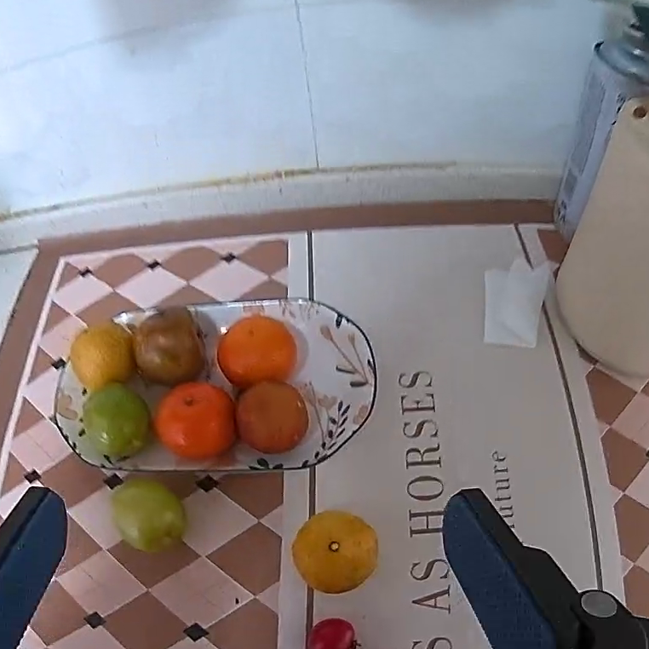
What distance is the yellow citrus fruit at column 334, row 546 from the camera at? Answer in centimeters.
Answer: 31.1 cm
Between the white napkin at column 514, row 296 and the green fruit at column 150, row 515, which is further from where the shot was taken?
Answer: the white napkin
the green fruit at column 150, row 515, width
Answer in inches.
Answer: 2.0 in
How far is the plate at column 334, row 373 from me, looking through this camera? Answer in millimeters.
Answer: 433 mm
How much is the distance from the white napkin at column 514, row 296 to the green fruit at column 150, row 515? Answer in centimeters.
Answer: 35.5 cm
